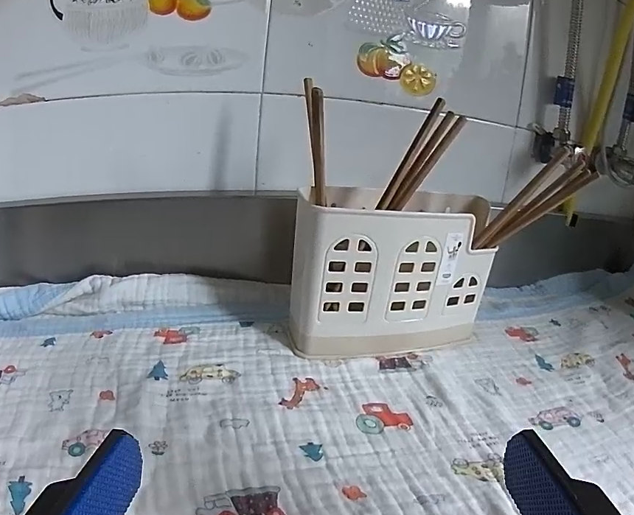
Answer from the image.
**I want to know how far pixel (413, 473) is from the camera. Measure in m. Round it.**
0.28

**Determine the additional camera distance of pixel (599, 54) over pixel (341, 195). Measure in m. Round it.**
0.12

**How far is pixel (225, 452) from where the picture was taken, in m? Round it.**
0.29

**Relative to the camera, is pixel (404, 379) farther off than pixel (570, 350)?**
nope

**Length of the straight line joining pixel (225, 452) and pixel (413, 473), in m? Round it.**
0.13

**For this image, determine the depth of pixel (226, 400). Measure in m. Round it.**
0.34

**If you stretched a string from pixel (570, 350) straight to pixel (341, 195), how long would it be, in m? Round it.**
0.31

